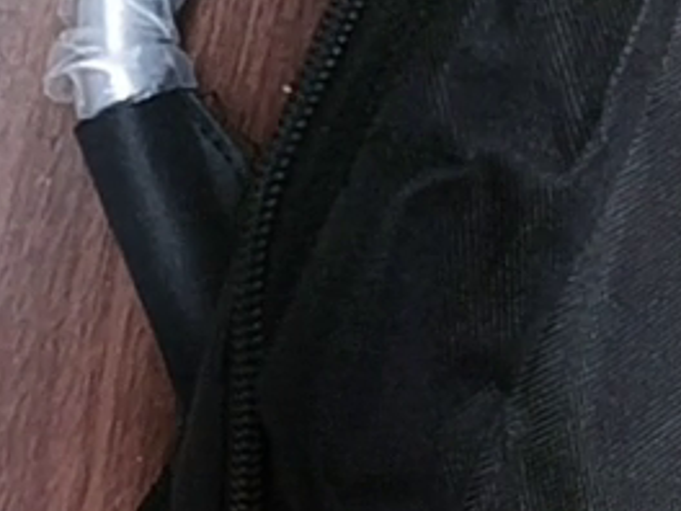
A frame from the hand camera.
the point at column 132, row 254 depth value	143mm
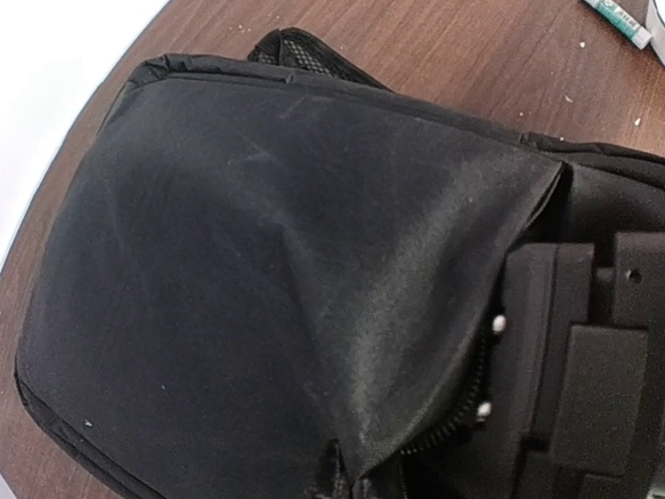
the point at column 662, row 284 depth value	51mm
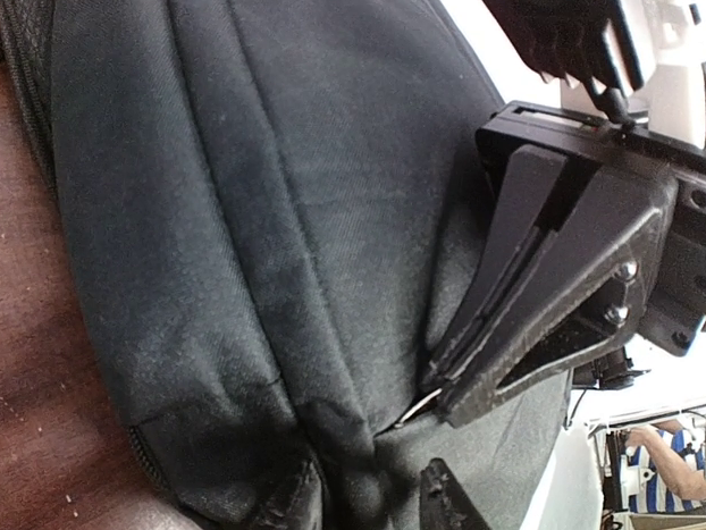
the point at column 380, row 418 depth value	89mm
